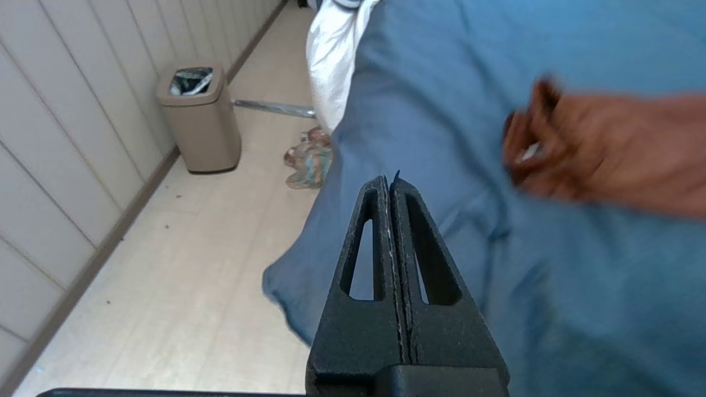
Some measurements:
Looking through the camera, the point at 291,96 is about 157 cm away.
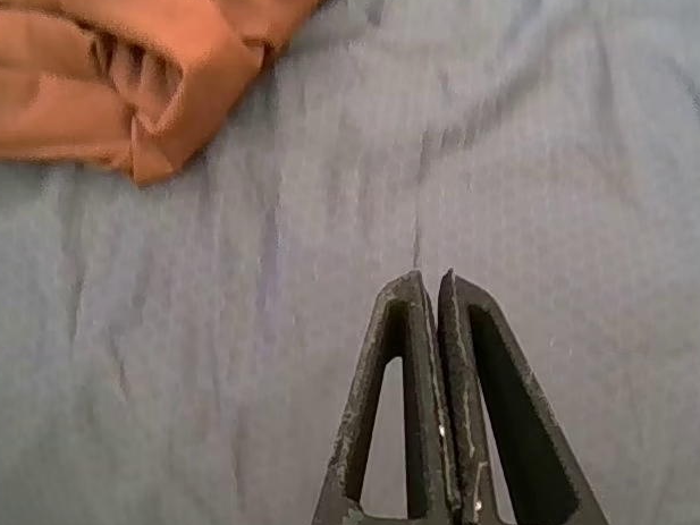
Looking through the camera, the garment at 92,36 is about 27 cm away.
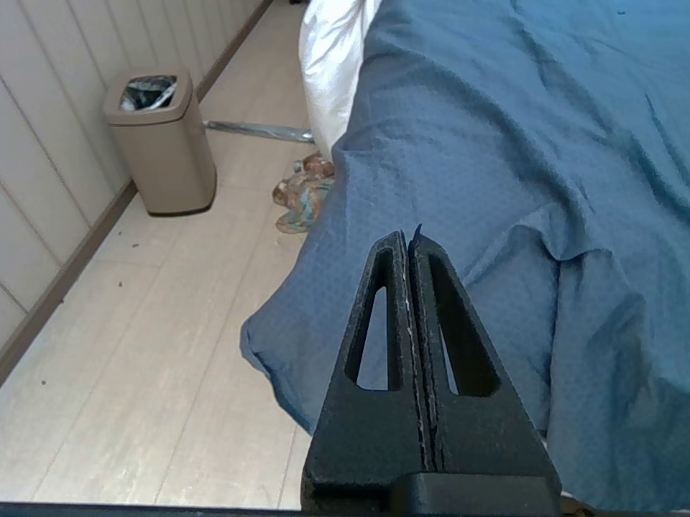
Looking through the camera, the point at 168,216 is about 128 cm away.
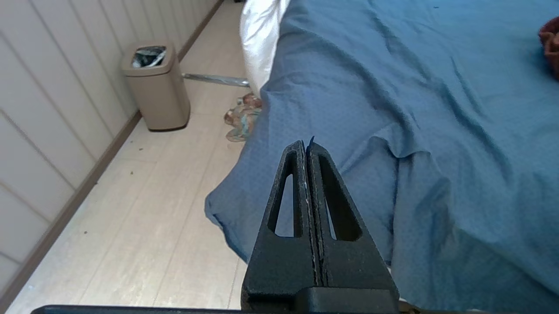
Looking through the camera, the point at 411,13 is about 52 cm away.
